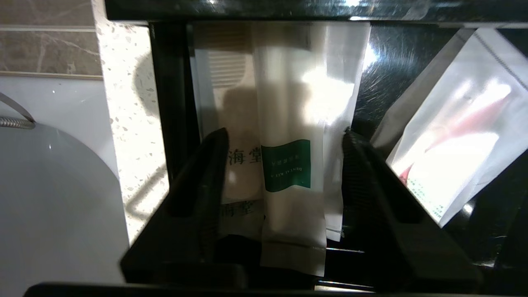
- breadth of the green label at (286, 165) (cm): 1.6
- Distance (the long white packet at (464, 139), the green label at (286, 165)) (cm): 10.0
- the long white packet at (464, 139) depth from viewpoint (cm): 13.2
